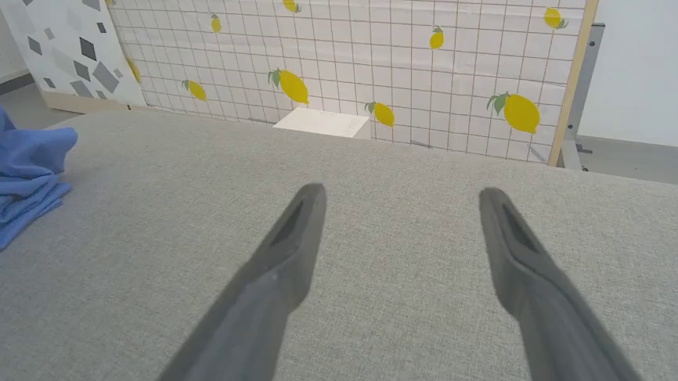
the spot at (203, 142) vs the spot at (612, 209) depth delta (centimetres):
15.7
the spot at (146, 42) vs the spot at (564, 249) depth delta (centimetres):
85.3
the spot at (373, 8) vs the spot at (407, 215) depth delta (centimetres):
47.0
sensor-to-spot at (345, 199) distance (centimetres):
35.3
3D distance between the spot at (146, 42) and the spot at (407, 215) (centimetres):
109.5
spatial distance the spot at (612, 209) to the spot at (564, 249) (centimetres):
8.0
